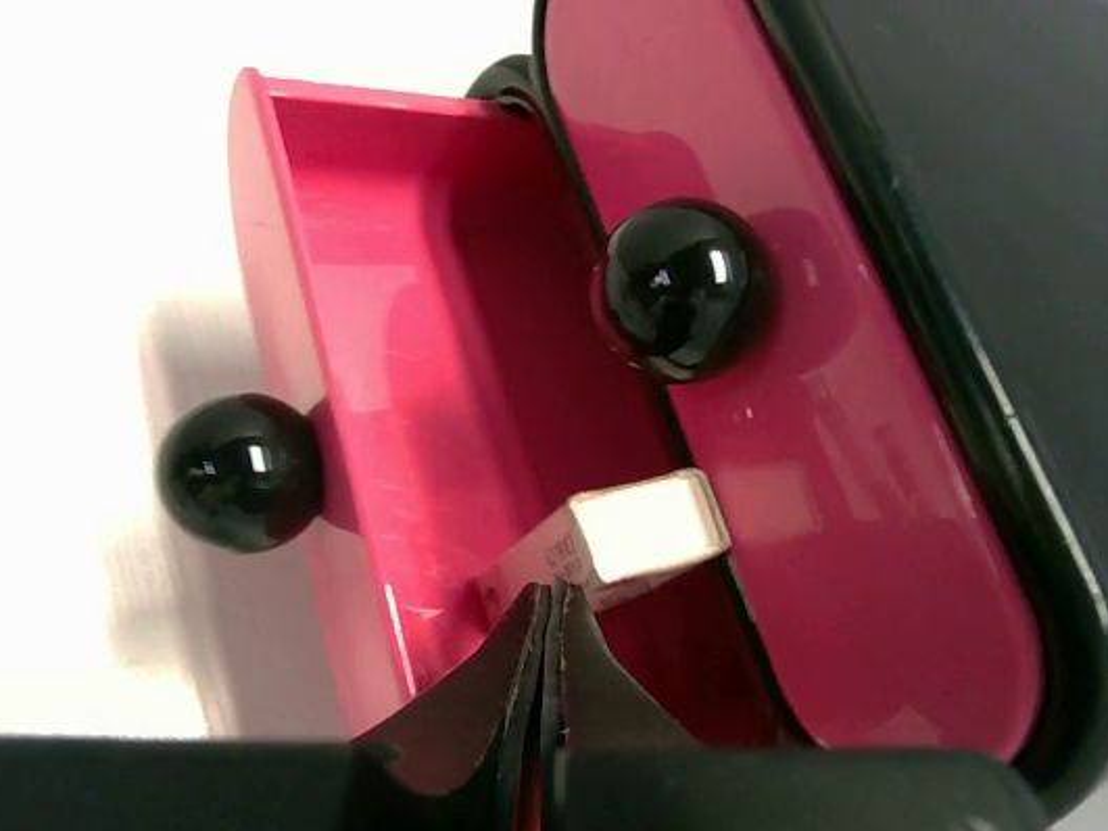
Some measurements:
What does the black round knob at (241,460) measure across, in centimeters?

2.7 cm

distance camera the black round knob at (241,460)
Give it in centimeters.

13.8 cm

